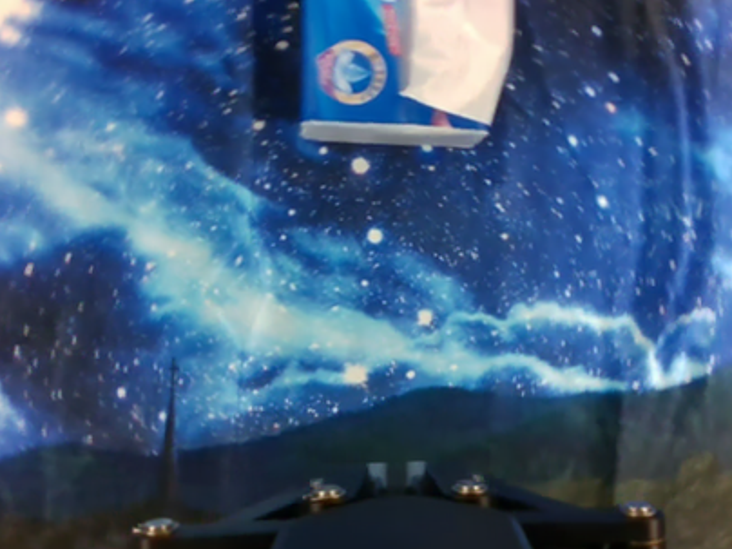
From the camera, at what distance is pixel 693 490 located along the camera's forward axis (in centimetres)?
46.5

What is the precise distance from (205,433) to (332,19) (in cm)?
22.1

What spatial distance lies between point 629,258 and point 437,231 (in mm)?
112

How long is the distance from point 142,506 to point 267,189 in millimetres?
177

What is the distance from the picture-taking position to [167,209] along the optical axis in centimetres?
43.1

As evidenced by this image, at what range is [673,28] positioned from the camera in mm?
457

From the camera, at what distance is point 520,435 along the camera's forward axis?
1.486ft

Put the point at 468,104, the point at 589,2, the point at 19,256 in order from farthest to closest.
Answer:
1. the point at 589,2
2. the point at 19,256
3. the point at 468,104

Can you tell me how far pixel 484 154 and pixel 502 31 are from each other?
7.5 centimetres

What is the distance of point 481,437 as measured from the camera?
1.479ft

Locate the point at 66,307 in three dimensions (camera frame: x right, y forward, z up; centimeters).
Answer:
(-15.3, 42.6, -1.7)

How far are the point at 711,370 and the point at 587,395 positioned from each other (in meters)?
0.075

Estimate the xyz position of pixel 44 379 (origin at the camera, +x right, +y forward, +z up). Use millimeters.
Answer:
(-163, 425, -53)

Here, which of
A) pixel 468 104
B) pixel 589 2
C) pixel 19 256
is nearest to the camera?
pixel 468 104

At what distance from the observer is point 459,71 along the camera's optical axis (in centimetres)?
39.3

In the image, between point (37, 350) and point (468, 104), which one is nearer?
point (468, 104)

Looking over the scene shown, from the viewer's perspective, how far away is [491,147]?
448 millimetres

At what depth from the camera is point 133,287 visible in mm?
429

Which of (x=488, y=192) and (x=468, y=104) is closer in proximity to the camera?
(x=468, y=104)

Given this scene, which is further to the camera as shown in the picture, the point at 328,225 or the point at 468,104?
the point at 328,225

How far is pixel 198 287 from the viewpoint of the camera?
17.04 inches

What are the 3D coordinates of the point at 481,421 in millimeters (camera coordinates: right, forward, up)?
(64, 450, -81)

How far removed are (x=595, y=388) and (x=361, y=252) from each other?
15.3 cm
